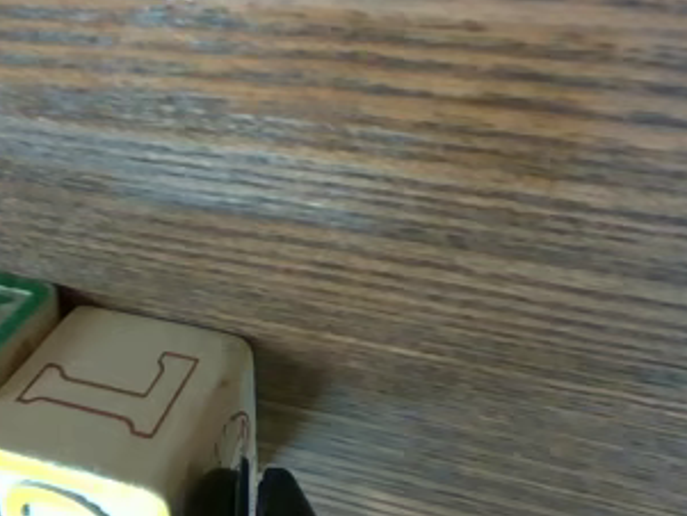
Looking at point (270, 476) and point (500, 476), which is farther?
point (500, 476)

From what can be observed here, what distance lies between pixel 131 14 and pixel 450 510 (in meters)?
0.083

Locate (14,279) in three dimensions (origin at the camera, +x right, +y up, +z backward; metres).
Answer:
(-0.051, -0.003, -0.109)

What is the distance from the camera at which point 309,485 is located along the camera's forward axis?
119 mm

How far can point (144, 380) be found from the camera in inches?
3.76

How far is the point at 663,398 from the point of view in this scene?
9.6 cm

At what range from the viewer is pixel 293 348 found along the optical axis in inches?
4.15

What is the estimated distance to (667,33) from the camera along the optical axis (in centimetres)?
7.5

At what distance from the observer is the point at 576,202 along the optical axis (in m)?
0.086

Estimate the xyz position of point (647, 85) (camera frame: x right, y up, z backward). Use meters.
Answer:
(0.030, 0.017, -0.078)

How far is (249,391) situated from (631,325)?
0.050 m

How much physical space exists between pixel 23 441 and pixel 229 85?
49mm

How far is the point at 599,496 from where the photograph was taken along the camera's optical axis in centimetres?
10.7

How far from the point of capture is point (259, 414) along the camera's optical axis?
113 mm

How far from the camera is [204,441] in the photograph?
92mm

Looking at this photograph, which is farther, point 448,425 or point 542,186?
point 448,425

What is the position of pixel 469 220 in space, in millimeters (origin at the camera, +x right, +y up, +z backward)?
(14, 5, -89)

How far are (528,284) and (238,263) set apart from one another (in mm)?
37

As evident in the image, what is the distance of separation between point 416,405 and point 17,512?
2.13 inches
